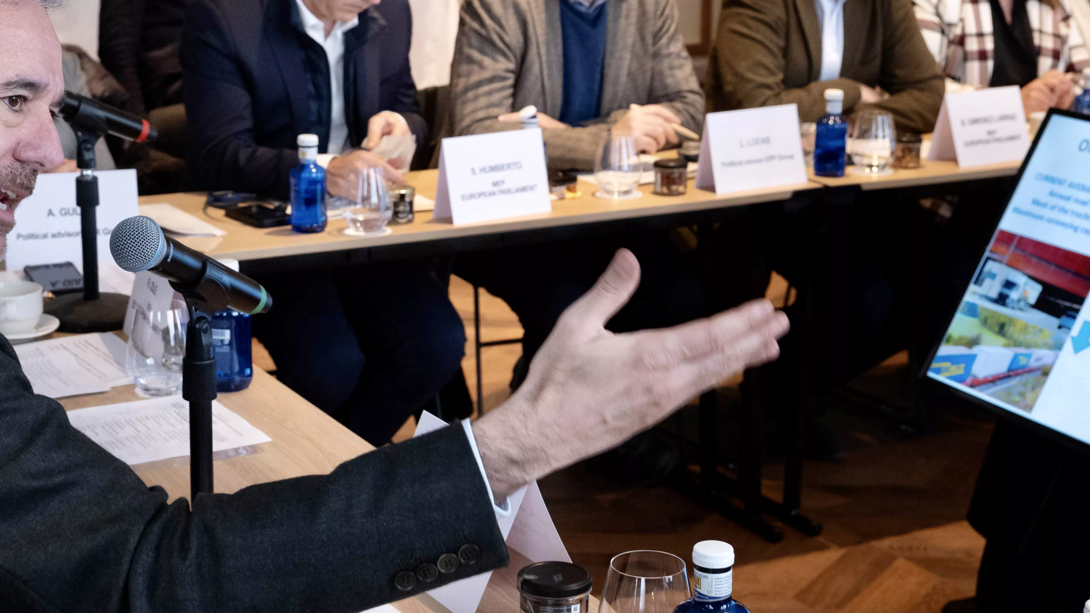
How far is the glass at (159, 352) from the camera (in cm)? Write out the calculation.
Opposite edges: (158, 308), (151, 397)
True size ≈ 11.1 cm
Size in the image = √((158 - 151)² + (397 - 308)²) = 89 px
Focal length ≈ 1930 px
Depth = focal length · true size / size in the image = 1930 · 11.1 / 89 = 240.7 cm
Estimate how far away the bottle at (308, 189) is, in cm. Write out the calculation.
Opposite edges: (307, 133), (308, 232)
True size ≈ 17.1 cm
Size in the image = √((308 - 307)² + (232 - 133)²) = 99 px
Depth = focal length · true size / size in the image = 1930 · 17.1 / 99 = 333.4 cm
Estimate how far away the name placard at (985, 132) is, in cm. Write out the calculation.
Opposite edges: (932, 134), (1029, 134)
True size ≈ 19.5 cm
Size in the image = 1029 - 932 = 97 px
Depth = focal length · true size / size in the image = 1930 · 19.5 / 97 = 388.0 cm
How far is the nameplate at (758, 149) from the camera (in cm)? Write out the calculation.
Opposite edges: (696, 178), (807, 178)
True size ≈ 21.1 cm
Size in the image = 807 - 696 = 111 px
Depth = focal length · true size / size in the image = 1930 · 21.1 / 111 = 366.9 cm
